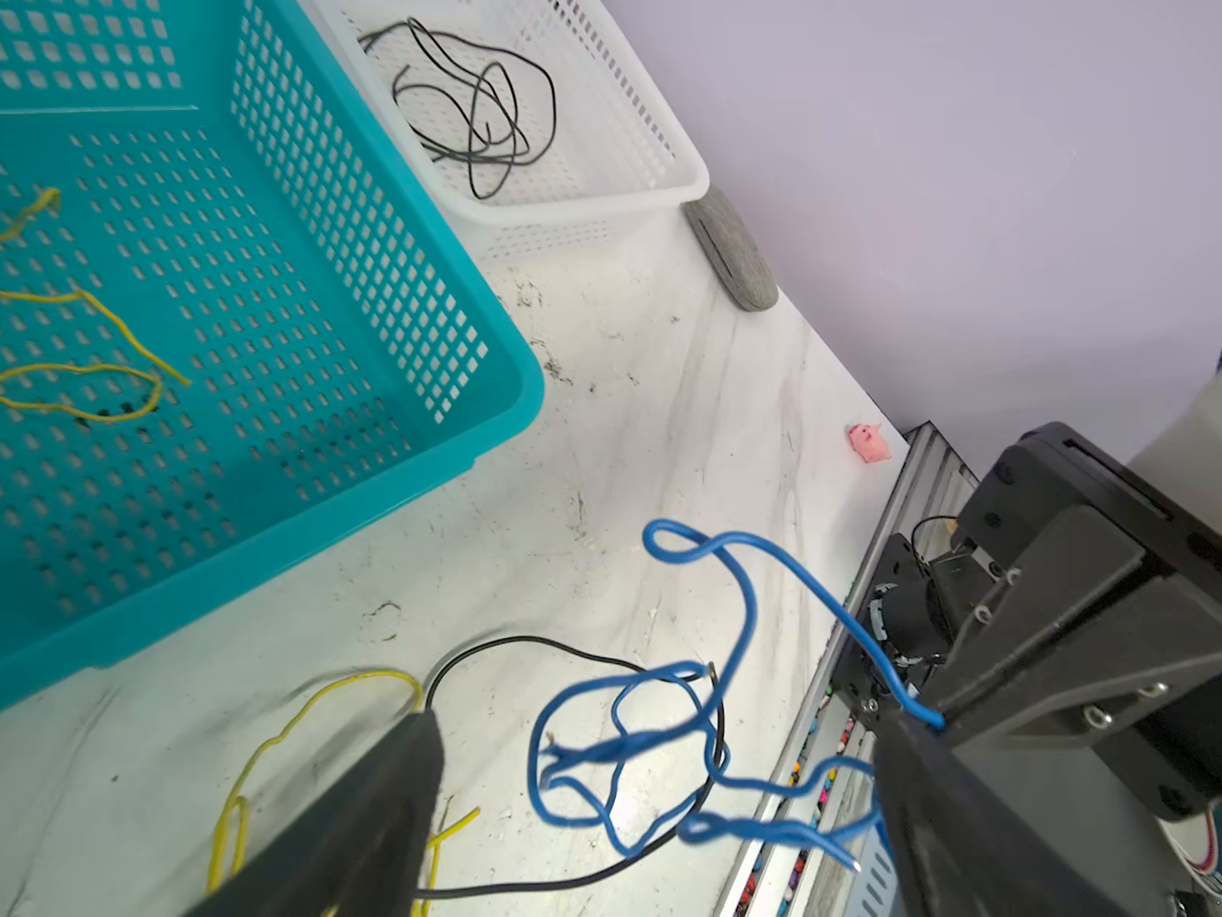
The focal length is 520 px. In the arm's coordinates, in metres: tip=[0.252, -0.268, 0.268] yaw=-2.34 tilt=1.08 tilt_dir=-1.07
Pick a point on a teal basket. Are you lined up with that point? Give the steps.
Teal basket: pixel (247, 224)
Going straight down, the gripper lands at: (435, 774)
Error right in the picture ≈ -0.180 m
Error up in the picture ≈ 0.292 m
Picture right, in the arm's axes = (cos(yaw), sin(yaw)) = (cos(-2.34), sin(-2.34)) = (-0.696, -0.718)
Picture up, in the arm's axes = (-sin(yaw), cos(yaw)) = (0.718, -0.696)
Move = error right × picture right + error up × picture up = -0.180 × (-0.696, -0.718) + 0.292 × (0.718, -0.696) = (0.335, -0.074) m
Target = tip + move = (0.252, -0.268) + (0.335, -0.074) = (0.587, -0.342) m
Distance to move = √(0.335² + (-0.074)²) = 0.343 m
Lined up (within 0.02 m)? 0.343 ≥ 0.02, so no
